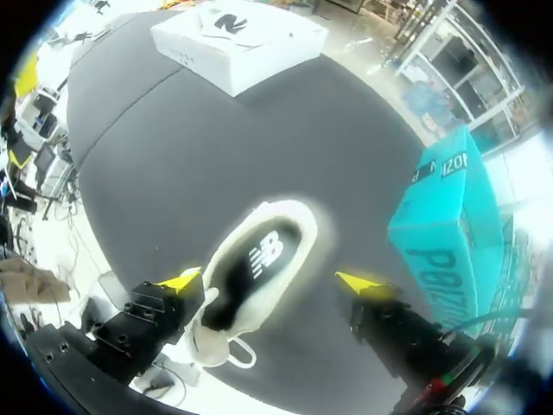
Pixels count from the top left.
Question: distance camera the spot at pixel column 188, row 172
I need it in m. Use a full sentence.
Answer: The photo places the spot at pixel column 188, row 172 at a depth of 0.266 m.

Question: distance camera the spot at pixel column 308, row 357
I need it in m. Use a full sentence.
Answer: The photo places the spot at pixel column 308, row 357 at a depth of 0.233 m.

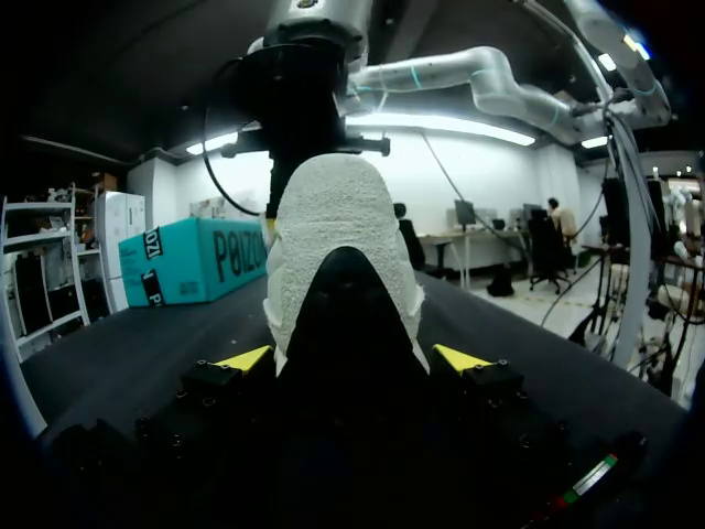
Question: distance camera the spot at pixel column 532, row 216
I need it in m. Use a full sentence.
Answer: The photo places the spot at pixel column 532, row 216 at a depth of 2.554 m.

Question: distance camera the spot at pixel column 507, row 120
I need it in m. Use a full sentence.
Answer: The photo places the spot at pixel column 507, row 120 at a depth of 2.723 m.

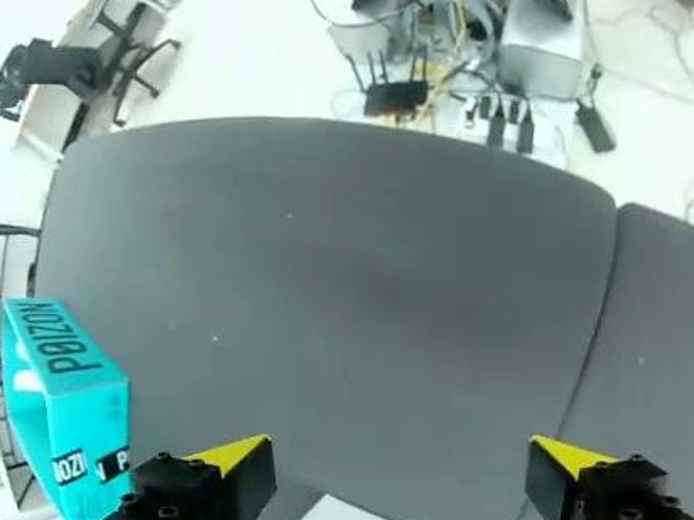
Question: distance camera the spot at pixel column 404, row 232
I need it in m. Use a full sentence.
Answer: The photo places the spot at pixel column 404, row 232 at a depth of 0.326 m.

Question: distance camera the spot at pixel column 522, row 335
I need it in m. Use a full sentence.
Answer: The photo places the spot at pixel column 522, row 335 at a depth of 0.272 m.

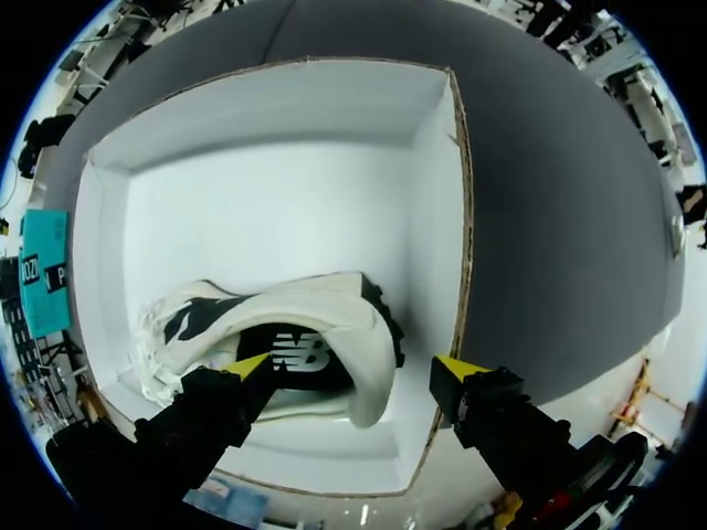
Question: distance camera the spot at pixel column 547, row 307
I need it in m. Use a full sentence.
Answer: The photo places the spot at pixel column 547, row 307 at a depth of 0.205 m.

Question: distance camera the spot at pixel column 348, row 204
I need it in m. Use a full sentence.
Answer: The photo places the spot at pixel column 348, row 204 at a depth of 0.199 m.

